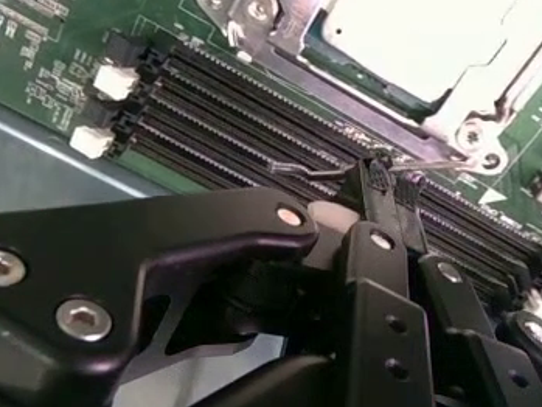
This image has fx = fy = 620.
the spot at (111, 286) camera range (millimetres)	81
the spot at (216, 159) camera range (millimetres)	193
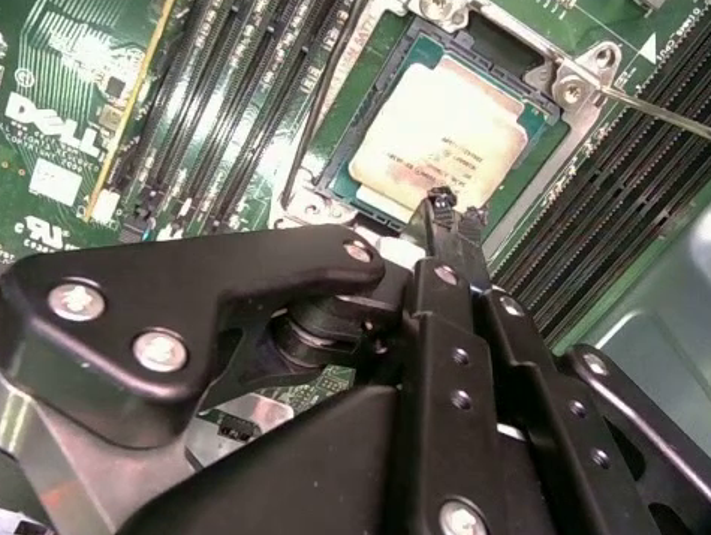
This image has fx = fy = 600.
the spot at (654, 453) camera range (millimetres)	103
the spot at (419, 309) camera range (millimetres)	107
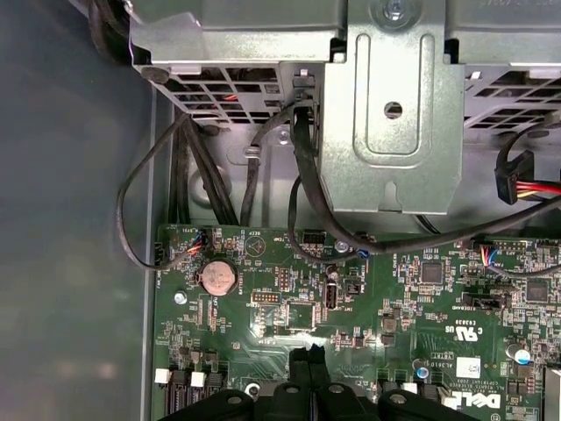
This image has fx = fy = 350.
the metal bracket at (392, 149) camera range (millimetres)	119
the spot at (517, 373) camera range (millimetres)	191
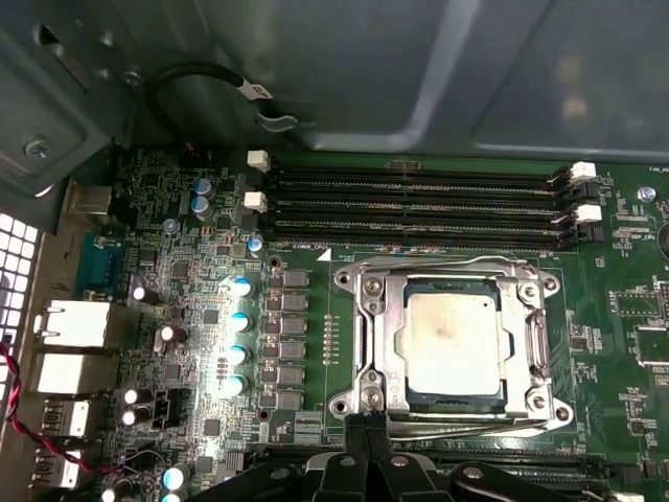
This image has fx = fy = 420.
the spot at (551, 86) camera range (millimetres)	154
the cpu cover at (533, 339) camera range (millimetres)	177
